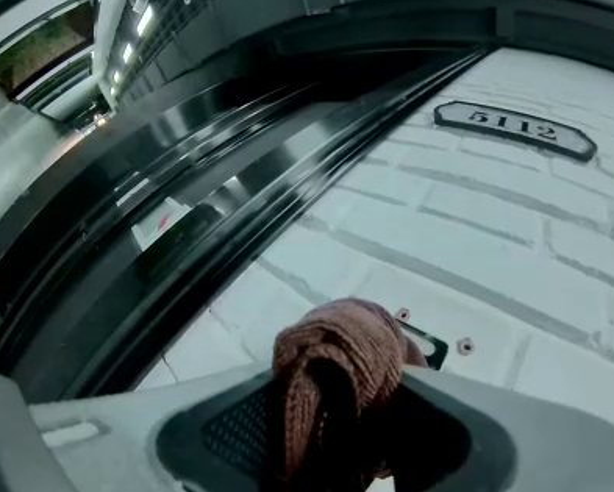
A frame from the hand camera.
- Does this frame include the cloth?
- yes
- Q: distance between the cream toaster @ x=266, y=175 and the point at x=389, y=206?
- This image doesn't seem to have a cream toaster in it.
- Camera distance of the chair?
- I can't tell, because I don't see any chair.
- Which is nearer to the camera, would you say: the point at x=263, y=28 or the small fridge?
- I can't find the small fridge in this picture.
